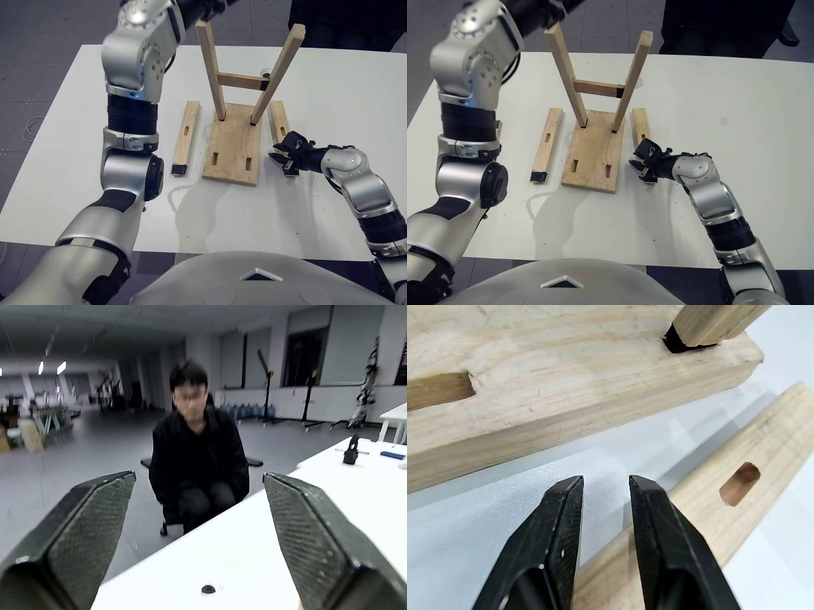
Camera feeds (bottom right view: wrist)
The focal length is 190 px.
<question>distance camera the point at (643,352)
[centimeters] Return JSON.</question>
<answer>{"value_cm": 11.5}</answer>
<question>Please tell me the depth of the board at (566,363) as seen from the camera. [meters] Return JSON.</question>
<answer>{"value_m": 0.098}</answer>
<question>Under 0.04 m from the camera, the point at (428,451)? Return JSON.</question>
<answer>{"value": false}</answer>
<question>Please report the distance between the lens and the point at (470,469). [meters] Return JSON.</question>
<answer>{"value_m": 0.096}</answer>
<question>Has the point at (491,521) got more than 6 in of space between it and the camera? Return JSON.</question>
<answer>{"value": false}</answer>
